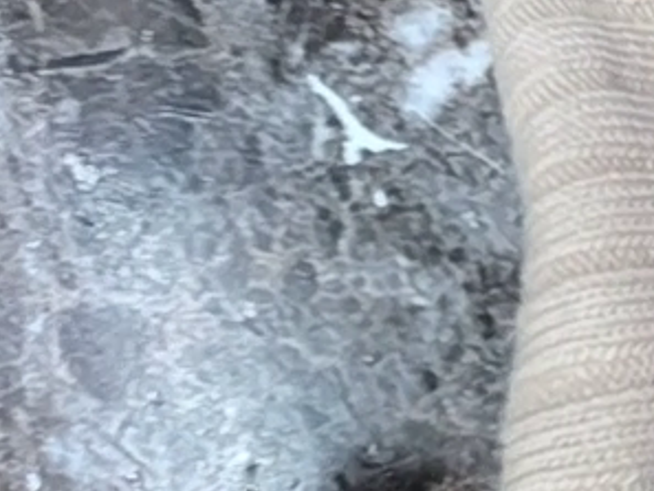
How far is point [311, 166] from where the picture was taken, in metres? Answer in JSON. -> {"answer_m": 0.109}
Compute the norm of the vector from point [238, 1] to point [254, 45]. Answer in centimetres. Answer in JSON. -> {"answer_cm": 0.9}
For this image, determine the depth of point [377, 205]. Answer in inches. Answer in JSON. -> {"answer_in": 4.1}
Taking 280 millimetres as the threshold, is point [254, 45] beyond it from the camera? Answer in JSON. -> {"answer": false}
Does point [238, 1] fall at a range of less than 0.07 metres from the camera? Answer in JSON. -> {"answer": false}
